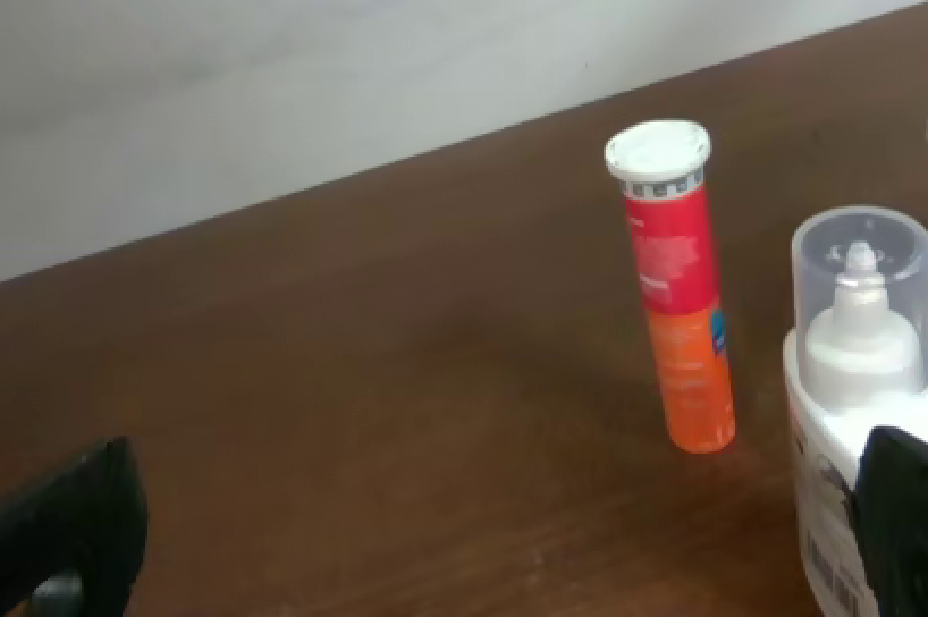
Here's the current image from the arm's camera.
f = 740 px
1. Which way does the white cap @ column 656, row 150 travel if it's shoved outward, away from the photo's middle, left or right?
right
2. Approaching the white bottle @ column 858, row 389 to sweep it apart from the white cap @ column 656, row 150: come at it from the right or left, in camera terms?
left
